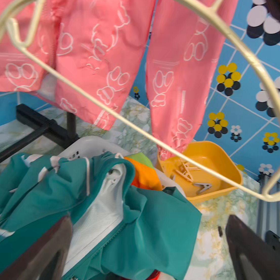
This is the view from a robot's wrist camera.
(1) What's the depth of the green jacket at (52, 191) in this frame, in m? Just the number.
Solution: 0.230
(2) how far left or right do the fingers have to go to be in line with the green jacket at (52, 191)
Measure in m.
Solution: left by 0.127
